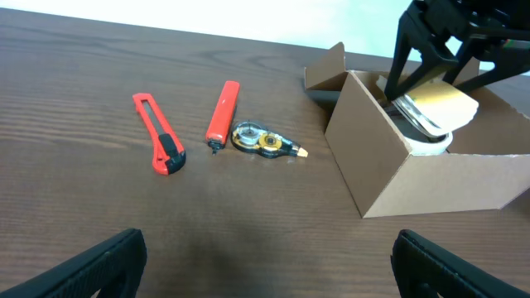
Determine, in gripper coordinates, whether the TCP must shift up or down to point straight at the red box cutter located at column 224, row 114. down
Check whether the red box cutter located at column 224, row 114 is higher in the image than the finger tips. yes
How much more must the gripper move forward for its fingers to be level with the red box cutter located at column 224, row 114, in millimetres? approximately 231 millimeters
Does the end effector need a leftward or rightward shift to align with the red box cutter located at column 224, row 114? left
